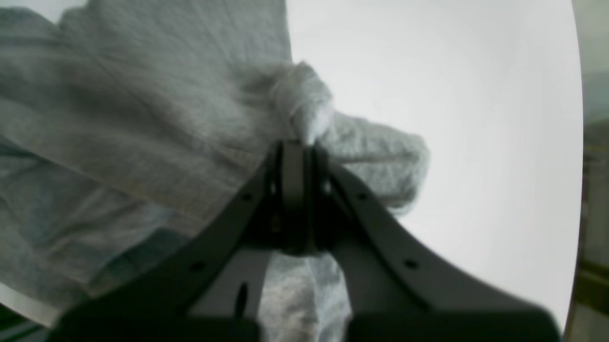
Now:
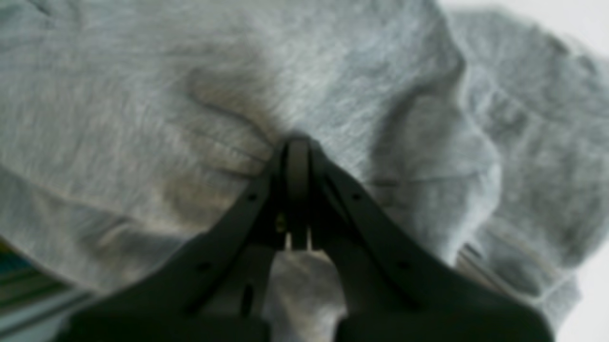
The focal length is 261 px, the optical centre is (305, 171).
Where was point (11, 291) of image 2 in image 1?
out of view
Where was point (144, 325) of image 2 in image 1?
on the gripper
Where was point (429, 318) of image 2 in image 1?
on the gripper
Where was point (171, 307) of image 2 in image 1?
on the gripper
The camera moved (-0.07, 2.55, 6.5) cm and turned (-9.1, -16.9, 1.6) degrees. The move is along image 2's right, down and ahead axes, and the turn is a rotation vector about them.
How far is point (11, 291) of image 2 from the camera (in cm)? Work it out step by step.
Same point in image 1: out of view, so can't triangulate
Depth ≈ 22.1 cm
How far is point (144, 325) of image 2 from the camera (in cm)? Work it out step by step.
Same point in image 1: it moves with the camera, so can't triangulate
Depth ≈ 3.8 cm
